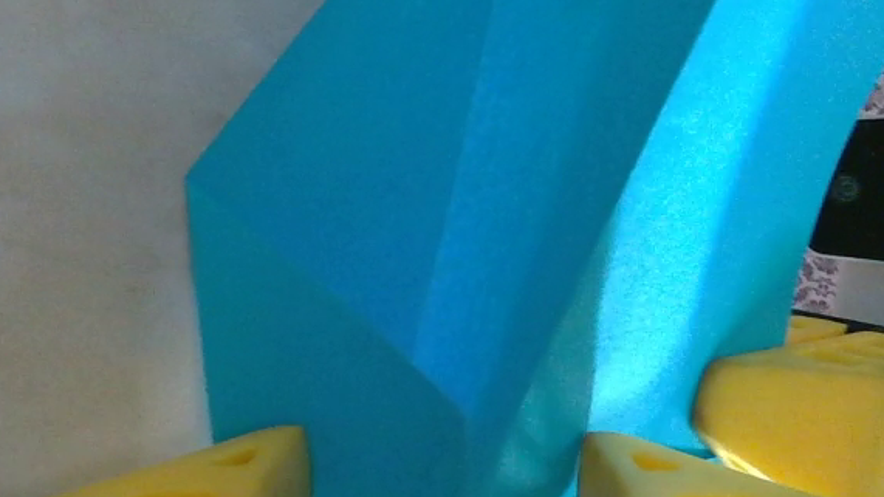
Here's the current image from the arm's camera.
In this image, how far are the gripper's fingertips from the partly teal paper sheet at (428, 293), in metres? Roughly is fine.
0.03 metres

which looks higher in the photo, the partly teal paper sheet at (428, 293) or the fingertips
the partly teal paper sheet at (428, 293)

